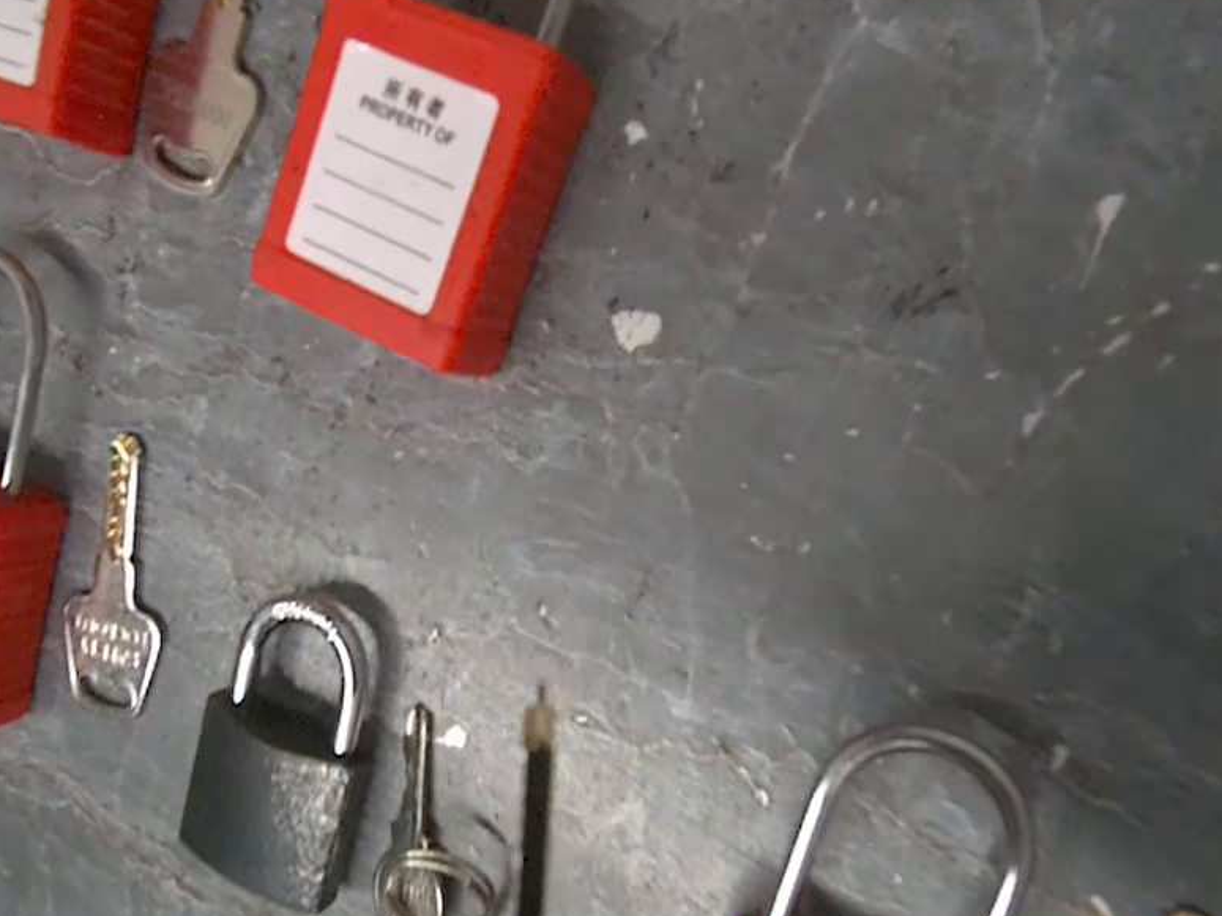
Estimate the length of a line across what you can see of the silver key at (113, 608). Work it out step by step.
True size ≈ 5.0 cm
Opposite edges: (113, 440), (113, 707)
Size in the image = 707 − 440 = 267 px
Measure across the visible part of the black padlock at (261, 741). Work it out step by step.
True size ≈ 3.2 cm
Opposite edges: (200, 728), (369, 766)
Size in the image = √((369 − 200)² + (766 − 728)²) = 173 px
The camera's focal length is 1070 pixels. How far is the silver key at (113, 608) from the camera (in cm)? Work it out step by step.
Depth = focal length × true size ÷ size in the image = 1070 × 5.0 ÷ 267 = 20.0 cm
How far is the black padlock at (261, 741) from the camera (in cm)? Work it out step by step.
Depth = focal length × true size ÷ size in the image = 1070 × 3.2 ÷ 173 = 19.8 cm
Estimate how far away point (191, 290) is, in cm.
19.7
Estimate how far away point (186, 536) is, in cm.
20.3
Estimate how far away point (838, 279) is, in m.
0.15
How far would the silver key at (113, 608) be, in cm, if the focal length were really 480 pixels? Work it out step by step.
Depth = focal length × true size ÷ size in the image = 480 × 5.0 ÷ 267 = 9.0 cm
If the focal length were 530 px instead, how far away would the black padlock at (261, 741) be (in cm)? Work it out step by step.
Depth = focal length × true size ÷ size in the image = 530 × 3.2 ÷ 173 = 9.8 cm
